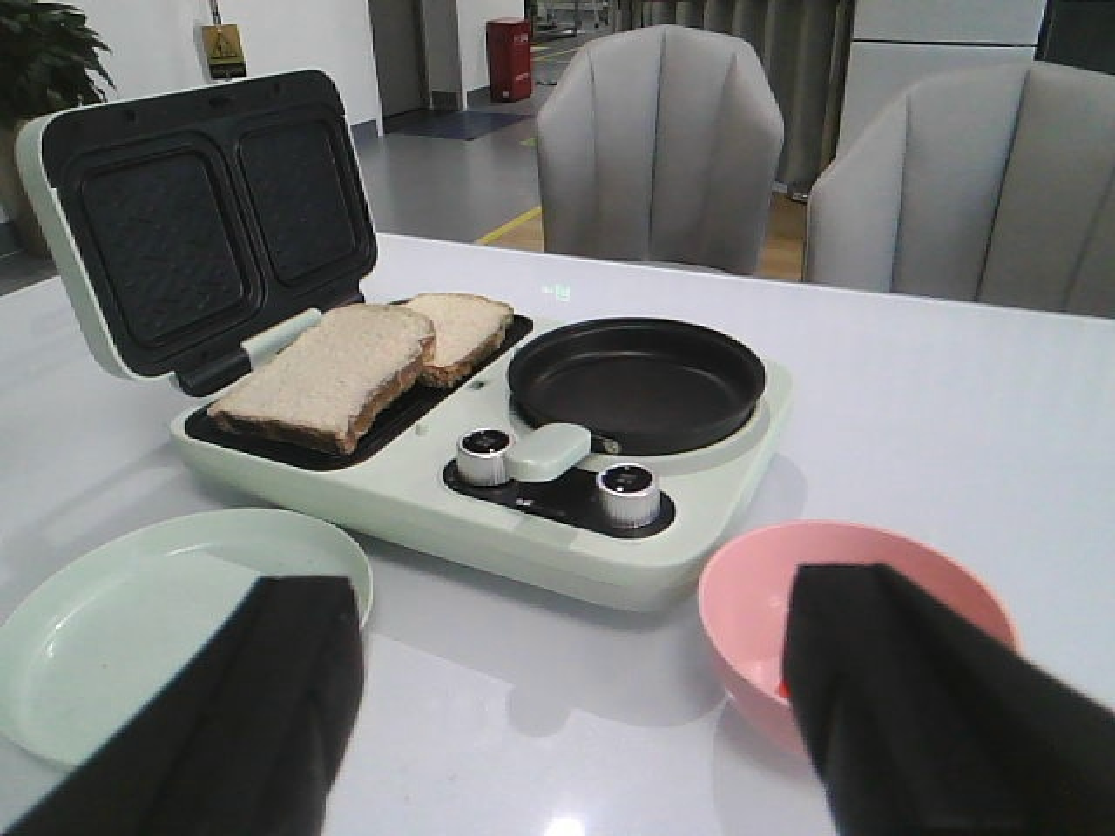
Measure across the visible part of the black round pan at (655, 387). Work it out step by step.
Physical size ≈ 15.5 cm
Edge pixels: (511, 386), (762, 386)
Size in the image = 762 − 511 = 251 px
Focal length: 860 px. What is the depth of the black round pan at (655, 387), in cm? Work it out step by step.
Depth = focal length × physical size / size in the image = 860 × 15.5 / 251 = 53.1 cm
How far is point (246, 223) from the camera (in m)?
0.610
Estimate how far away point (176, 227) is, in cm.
56.1
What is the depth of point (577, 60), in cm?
173.9
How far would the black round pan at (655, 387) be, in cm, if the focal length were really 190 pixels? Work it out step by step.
Depth = focal length × physical size / size in the image = 190 × 15.5 / 251 = 11.7 cm
